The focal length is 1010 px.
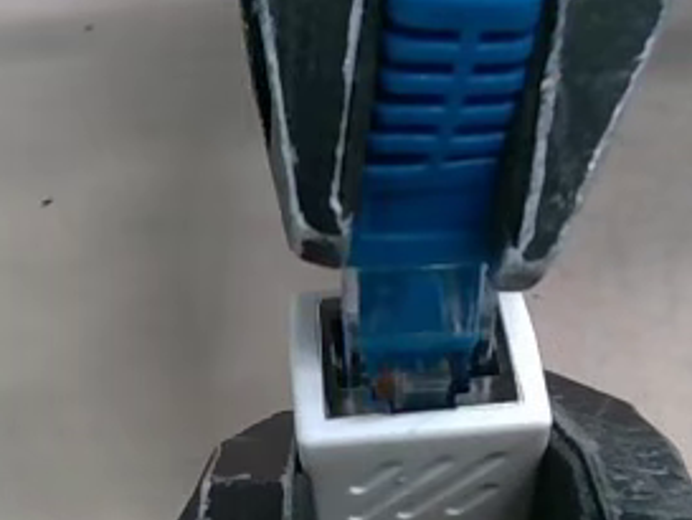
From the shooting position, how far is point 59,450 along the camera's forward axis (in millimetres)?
110

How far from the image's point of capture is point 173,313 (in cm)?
12.1

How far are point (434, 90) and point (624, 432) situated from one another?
0.033m

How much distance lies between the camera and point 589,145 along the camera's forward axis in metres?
0.068

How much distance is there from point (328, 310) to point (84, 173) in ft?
0.206

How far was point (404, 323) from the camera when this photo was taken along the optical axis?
0.257ft

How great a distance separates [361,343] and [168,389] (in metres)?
0.041

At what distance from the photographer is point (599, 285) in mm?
120

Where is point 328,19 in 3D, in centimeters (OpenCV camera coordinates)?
(-0.1, -1.5, 6.6)

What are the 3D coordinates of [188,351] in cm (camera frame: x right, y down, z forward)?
(-1.8, 1.1, 11.7)

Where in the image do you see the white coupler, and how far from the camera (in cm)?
[419,490], 8.2 cm

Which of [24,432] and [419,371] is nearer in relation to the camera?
[419,371]

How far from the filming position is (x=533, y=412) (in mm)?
79

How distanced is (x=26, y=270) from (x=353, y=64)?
0.255ft

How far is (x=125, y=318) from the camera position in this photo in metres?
0.122

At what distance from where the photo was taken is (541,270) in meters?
0.074
